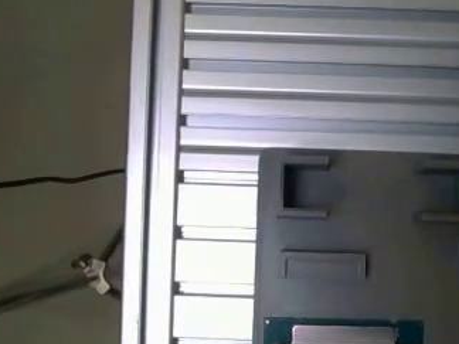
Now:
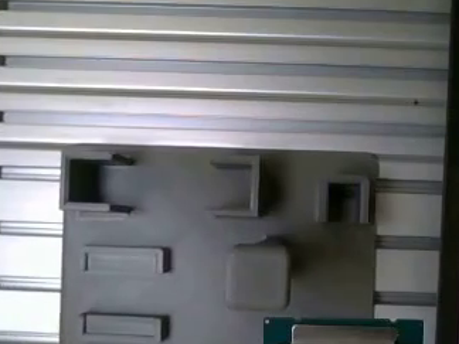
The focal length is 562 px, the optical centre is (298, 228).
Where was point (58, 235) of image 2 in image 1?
[249, 241]
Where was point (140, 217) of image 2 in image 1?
[337, 222]
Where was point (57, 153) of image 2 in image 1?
[248, 157]
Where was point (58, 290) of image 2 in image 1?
[249, 296]
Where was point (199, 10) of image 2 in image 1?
[390, 14]
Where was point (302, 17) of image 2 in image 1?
out of view
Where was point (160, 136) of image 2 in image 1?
[352, 140]
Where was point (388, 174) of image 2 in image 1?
out of view
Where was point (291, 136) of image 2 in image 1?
out of view
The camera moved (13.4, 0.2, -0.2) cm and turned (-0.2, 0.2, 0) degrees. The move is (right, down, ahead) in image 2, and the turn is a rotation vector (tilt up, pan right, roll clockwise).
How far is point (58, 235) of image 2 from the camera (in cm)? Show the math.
Same point in image 1: (249, 241)
Lens distortion: small
Without the rotation = (249, 241) rotated by (0.2, -0.2, 0) degrees = (247, 239)
Shift in x = 247 − 58 = 189 px
Pixels from centre = 247 − 298 = -51 px
Depth = (focal length × move right − pixels from centre × move ahead) / shift = (562 × 13.4 − (-51) × (-0.2)) / 189 = (7530.8 − 10.2) / 189 = 7520.6 / 189 = 39.8 cm
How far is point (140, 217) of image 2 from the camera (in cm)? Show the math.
Same point in image 1: (337, 222)
Lens distortion: small
Without the rotation = (337, 222) rotated by (0.2, -0.2, 0) degrees = (335, 220)
Shift in x = 335 − 140 = 195 px
Pixels from centre = 335 − 298 = 37 px
Depth = (focal length × move right − pixels from centre × move ahead) / shift = (562 × 13.4 − 37 × (-0.2)) / 195 = (7530.8 − (-7.4)) / 195 = 7538.2 / 195 = 38.7 cm
